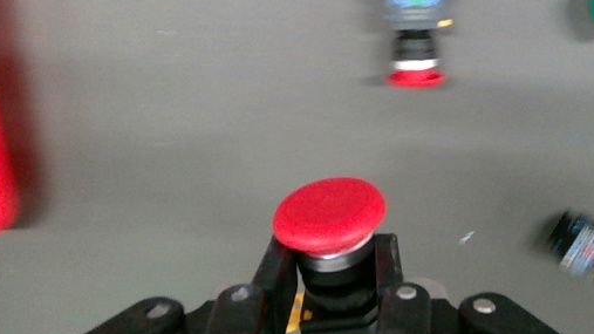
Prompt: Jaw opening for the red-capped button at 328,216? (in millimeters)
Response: About 37 mm.

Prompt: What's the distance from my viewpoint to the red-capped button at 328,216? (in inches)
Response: About 5.7 in.

